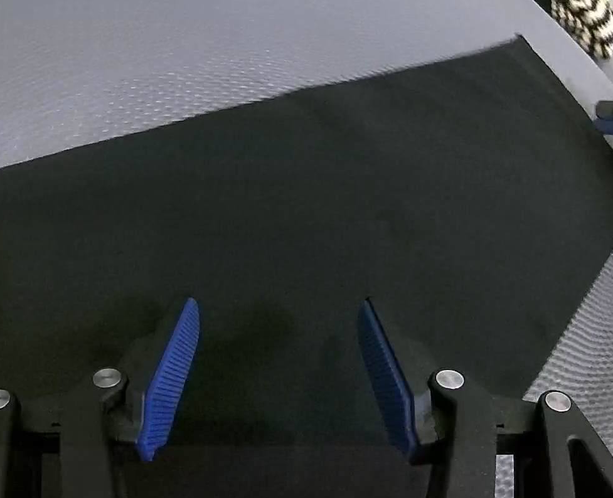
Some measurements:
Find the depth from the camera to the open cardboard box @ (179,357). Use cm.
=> no open cardboard box in view
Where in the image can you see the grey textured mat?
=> (149,30)
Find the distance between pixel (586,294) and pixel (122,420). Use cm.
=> 25.7
